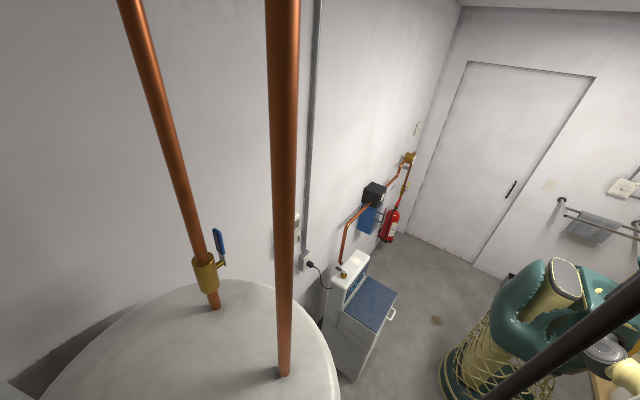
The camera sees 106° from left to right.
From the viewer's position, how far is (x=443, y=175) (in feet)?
9.007

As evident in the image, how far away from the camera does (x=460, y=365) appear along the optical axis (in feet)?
5.508

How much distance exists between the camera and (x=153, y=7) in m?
0.431

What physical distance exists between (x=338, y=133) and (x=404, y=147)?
133.7cm

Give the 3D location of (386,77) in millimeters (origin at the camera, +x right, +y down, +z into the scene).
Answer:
(365, -672, 1344)

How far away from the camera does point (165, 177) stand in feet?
1.859

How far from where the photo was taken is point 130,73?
441 mm

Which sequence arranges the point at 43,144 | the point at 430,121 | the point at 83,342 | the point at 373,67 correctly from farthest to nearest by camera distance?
the point at 430,121
the point at 373,67
the point at 83,342
the point at 43,144

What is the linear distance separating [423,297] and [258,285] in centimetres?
238.3

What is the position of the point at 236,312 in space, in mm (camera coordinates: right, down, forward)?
(-180, 242, 527)

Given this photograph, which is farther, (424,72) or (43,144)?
(424,72)

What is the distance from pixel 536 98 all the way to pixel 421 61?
45.14 inches

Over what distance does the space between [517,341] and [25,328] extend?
1818mm

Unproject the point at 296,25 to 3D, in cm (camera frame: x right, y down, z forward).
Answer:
(-1.4, -10.6, 14.8)

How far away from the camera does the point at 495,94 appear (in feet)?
7.165

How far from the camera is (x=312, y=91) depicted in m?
0.858

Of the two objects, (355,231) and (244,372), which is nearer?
(244,372)

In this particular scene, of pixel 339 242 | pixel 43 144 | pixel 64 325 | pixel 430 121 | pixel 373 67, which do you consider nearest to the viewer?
pixel 43 144

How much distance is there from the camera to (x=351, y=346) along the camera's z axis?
163.7 cm

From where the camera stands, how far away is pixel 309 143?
96.7 cm

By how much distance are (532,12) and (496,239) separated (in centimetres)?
200.8

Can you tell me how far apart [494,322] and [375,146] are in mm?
1237

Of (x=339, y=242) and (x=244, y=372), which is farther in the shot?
(x=339, y=242)
